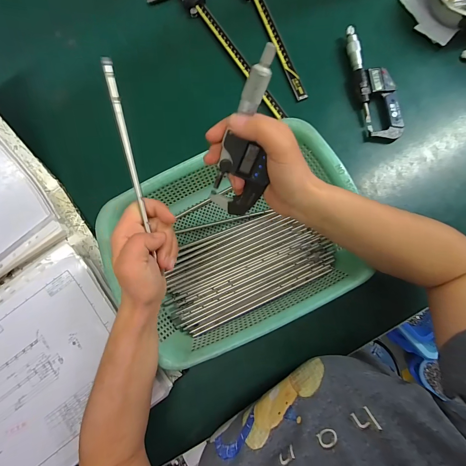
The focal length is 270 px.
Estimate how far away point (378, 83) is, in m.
0.392
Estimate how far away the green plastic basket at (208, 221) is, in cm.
34.9
